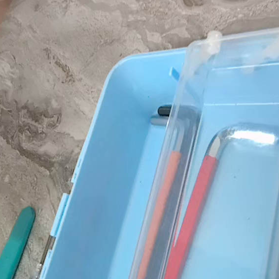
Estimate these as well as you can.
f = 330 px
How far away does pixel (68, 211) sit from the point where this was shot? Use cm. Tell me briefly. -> Depth: 25.2 cm.
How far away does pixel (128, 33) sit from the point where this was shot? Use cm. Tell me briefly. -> Depth: 41.4 cm.
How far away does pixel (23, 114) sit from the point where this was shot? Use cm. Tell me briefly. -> Depth: 48.2 cm.
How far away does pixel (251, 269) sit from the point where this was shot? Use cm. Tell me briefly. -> Depth: 23.0 cm.
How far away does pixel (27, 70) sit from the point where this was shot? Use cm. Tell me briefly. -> Depth: 52.6 cm.
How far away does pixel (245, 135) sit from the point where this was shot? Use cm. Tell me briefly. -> Depth: 26.8 cm.
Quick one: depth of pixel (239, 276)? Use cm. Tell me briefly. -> Close to 23.3 cm.
